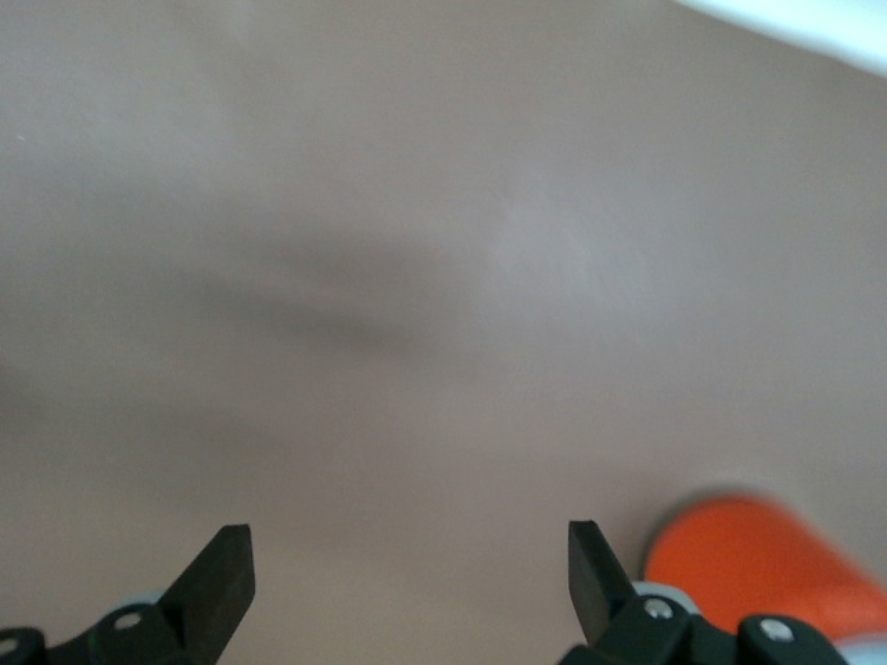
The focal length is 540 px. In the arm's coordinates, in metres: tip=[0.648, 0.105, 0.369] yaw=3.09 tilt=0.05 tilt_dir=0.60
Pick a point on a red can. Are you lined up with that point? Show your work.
Red can: pixel (764, 567)
Going straight down, the gripper lands at: (447, 341)
Gap right in the image ≈ 0.258 m
Gap up in the image ≈ -0.168 m
Image right, in the arm's axes = (cos(yaw), sin(yaw)) = (cos(3.09), sin(3.09)) = (-0.999, 0.052)
Image up, in the arm's axes = (-sin(yaw), cos(yaw)) = (-0.052, -0.999)
Move = gap right * image right + gap up * image up = 0.258 * (-0.999, 0.052) + (-0.168) * (-0.052, -0.999) = (-0.249, 0.181) m
Target = tip + move = (0.648, 0.105) + (-0.249, 0.181) = (0.399, 0.286) m
Length of the move = sqrt((-0.249)^2 + 0.181^2) = 0.308 m
Lined up (within 0.02 m)? 0.308 >= 0.02, so no
